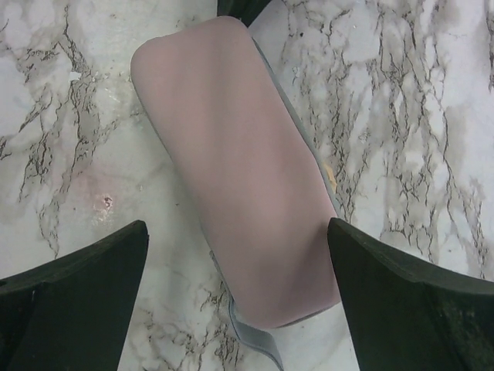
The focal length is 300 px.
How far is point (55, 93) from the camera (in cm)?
19.0
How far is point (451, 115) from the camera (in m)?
0.236
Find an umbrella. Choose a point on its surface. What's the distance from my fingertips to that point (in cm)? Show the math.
Where the fingertips would meet: pixel (236, 227), depth ≈ 14.9 cm
Umbrella: pixel (239, 170), depth ≈ 15.0 cm
Ahead = object depth - fingertip depth = 15.0 - 14.9 = 0.1 cm
Right of the fingertips ≈ 0.1 cm
Down from the fingertips ≈ -2.8 cm
Straight-line distance = √(ahead² + right² + down²) = √(0.1² + 0.1² + (-2.8)²) = 2.8 cm
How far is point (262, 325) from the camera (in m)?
0.149
